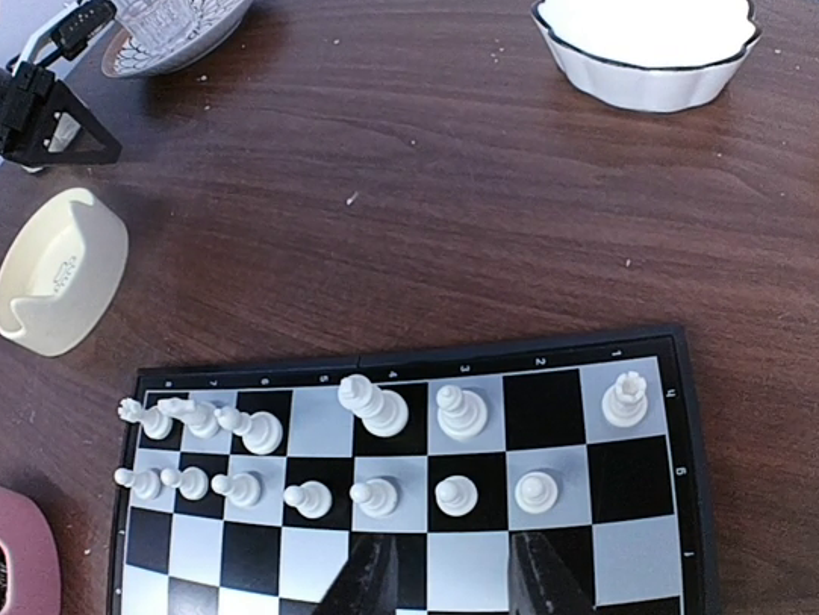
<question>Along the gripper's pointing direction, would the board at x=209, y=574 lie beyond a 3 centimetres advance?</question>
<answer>yes</answer>
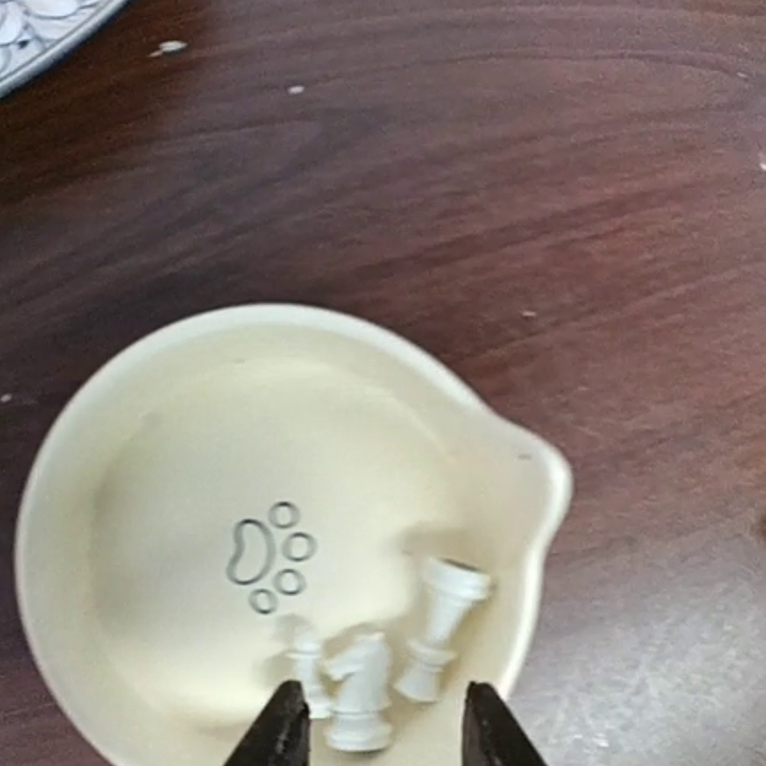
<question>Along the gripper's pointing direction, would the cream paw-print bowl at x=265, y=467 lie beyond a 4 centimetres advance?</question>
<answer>yes</answer>
